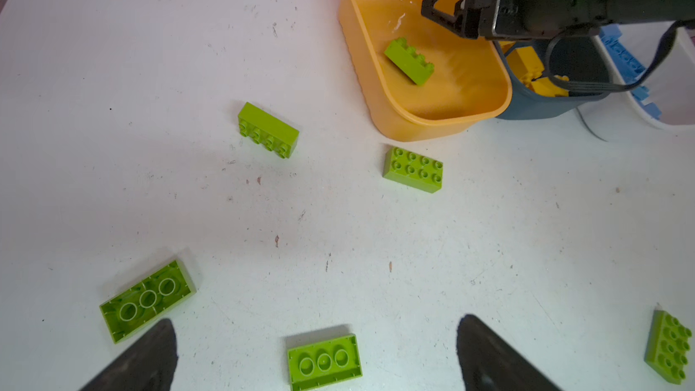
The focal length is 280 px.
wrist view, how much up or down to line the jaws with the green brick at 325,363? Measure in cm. Down 16.5 centimeters
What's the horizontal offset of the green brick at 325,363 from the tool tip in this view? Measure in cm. Right 1.3 centimeters
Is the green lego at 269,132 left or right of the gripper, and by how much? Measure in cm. Left 4.1 centimeters
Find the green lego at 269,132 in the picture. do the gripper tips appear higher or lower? Lower
